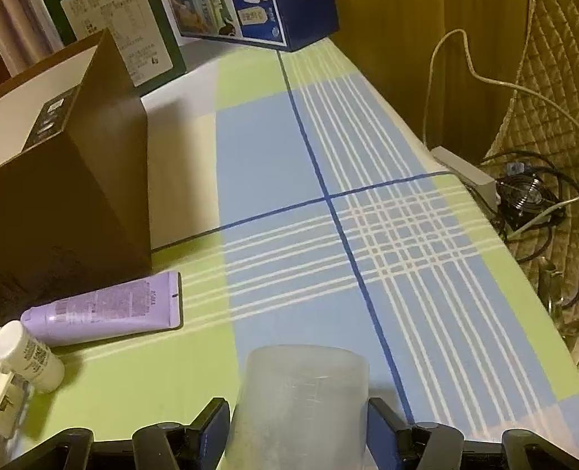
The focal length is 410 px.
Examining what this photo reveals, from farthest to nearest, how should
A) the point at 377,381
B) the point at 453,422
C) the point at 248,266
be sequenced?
the point at 248,266 > the point at 377,381 > the point at 453,422

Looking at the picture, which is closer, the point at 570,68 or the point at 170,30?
the point at 170,30

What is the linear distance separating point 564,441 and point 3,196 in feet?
1.025

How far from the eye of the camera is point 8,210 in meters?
0.200

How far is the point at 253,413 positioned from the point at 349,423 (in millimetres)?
30

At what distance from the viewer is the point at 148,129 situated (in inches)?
16.42

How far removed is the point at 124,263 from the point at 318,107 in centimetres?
22.0

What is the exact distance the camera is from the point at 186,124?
0.402 m

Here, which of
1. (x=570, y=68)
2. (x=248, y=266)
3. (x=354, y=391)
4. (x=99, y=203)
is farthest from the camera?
(x=570, y=68)

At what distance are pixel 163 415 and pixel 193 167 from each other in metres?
0.212

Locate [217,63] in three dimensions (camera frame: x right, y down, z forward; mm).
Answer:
(-92, -226, 504)

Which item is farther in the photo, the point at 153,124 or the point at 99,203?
the point at 153,124

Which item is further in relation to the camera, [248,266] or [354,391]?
[248,266]

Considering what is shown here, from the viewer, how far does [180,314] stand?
0.241m

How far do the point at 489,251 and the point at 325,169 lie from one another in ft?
0.435

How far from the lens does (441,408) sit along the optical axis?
0.556 ft

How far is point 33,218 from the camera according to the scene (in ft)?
0.690

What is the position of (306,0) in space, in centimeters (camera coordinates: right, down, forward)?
(1.8, -28.7, 44.7)

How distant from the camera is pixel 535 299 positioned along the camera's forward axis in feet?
0.649

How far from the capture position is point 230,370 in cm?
20.8

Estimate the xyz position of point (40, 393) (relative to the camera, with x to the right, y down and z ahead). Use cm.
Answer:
(-16.2, 9.5, 21.9)

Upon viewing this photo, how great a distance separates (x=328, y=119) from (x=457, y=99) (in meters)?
0.536

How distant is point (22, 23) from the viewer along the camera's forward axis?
3.523ft
